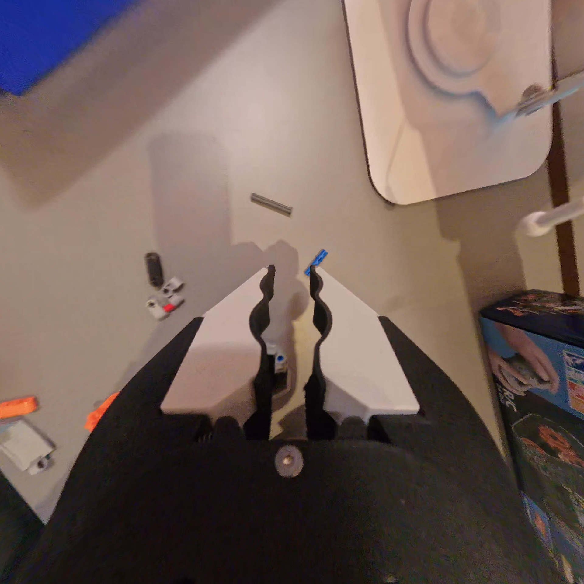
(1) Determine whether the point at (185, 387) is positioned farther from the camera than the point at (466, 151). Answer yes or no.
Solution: No.
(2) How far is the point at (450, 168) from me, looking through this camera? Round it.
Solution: 20 cm.
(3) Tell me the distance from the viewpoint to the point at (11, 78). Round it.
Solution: 13 cm.
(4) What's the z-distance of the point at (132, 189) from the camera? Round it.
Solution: 16 cm.
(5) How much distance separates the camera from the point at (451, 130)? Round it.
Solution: 19 cm.
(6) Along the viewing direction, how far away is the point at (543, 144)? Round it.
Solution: 21 cm.
